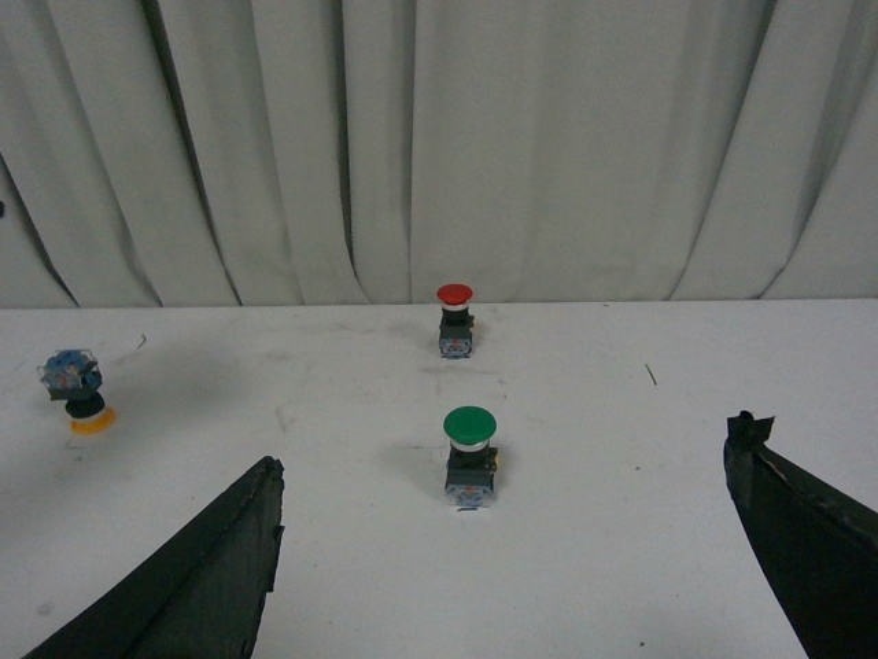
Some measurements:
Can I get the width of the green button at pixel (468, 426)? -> 3.7 cm
